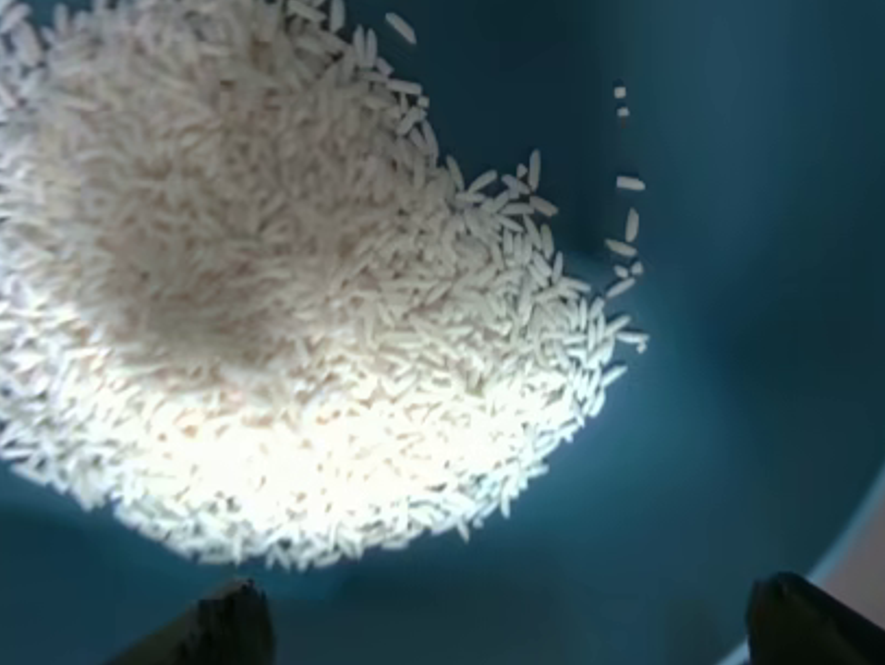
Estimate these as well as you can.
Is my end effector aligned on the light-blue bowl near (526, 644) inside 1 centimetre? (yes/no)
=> No
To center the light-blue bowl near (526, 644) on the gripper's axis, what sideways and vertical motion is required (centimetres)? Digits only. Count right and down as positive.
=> (1, 3)
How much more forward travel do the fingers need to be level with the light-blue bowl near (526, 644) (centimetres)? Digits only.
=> 3
